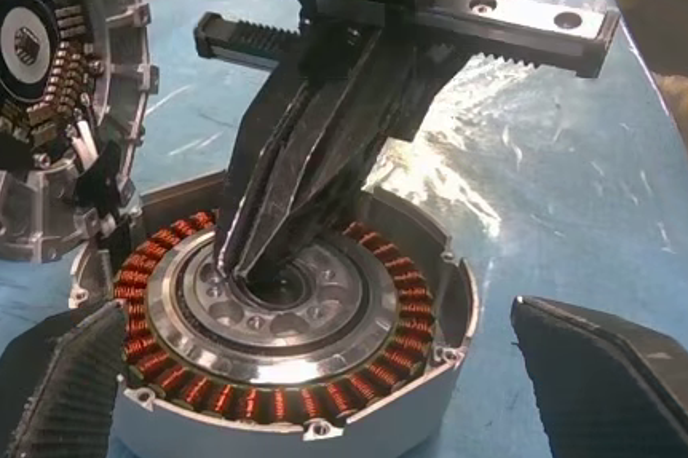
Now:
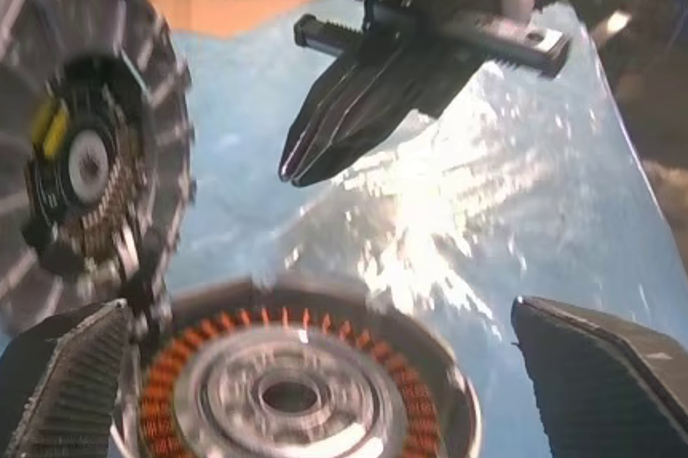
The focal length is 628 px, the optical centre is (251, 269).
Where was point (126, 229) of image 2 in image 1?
[82, 121]
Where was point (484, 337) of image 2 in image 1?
[479, 226]
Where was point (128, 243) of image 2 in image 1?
[85, 137]
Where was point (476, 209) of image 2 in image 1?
[467, 103]
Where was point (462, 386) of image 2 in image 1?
[456, 266]
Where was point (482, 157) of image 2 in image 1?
hidden
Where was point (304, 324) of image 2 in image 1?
hidden
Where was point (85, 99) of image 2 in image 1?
out of view
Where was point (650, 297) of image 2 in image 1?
[653, 179]
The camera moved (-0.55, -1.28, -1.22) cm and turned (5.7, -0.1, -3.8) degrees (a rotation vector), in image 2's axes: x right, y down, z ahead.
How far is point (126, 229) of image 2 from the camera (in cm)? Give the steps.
Same point in image 1: (82, 121)
Lens distortion: small
Without the rotation = (82, 121) rotated by (-5.7, 0.1, 3.8) degrees = (94, 175)
Shift in y = 175 - 229 = -54 px
Pixels from centre = 175 - 269 = -94 px
Depth = (focal length * move down - pixels from centre * move ahead) / shift = (628 * (-1.28) - (-94) * (-1.22)) / (-54) = (-803.84 - 114.68) / (-54) = -918.52 / (-54) = 17.0 cm
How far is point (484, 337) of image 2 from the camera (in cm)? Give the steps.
Same point in image 1: (479, 226)
Lens distortion: small
Without the rotation = (479, 226) rotated by (-5.7, 0.1, 3.8) degrees = (480, 304)
Shift in y = 304 - 337 = -33 px
Pixels from centre = 304 - 269 = 35 px
Depth = (focal length * move down - pixels from centre * move ahead) / shift = (628 * (-1.28) - 35 * (-1.22)) / (-33) = (-803.84 - (-42.7)) / (-33) = -761.14 / (-33) = 23.1 cm
